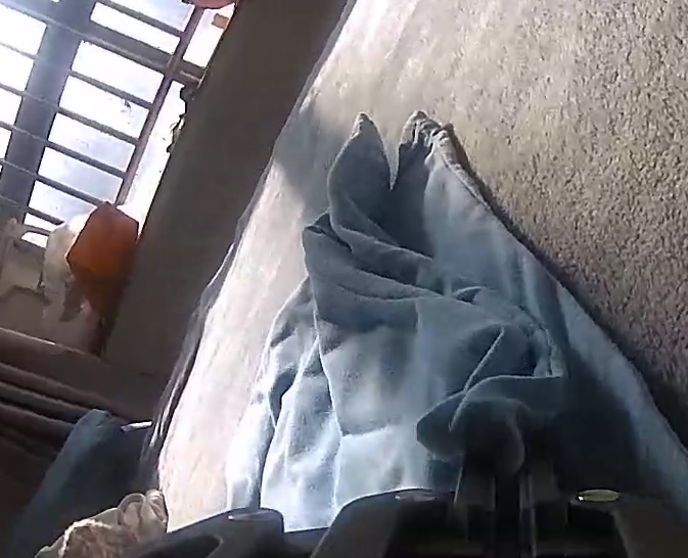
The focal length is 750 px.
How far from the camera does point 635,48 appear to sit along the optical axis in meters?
0.200

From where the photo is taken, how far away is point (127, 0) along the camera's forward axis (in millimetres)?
2178

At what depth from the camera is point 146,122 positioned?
236.5 centimetres

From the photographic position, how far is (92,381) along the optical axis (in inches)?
72.37

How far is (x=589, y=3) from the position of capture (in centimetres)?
24.1

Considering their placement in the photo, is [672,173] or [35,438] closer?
[672,173]

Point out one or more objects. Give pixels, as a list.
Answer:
- blue garment [412, 313]

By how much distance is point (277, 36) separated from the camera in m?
1.548

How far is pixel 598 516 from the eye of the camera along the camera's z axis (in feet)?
0.292

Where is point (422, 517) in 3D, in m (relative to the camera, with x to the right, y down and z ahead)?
(0.010, 0.032, 0.098)

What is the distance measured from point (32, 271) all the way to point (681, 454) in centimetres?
266.2

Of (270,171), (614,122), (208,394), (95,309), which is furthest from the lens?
(95,309)

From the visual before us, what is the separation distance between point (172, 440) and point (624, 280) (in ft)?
2.809

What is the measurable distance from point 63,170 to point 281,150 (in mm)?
1817

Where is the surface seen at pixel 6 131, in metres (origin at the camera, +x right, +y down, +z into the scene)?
(-1.145, -0.476, 2.346)

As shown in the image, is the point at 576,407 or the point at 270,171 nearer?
the point at 576,407

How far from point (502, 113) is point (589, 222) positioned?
0.322 ft

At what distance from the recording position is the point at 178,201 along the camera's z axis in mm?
1737
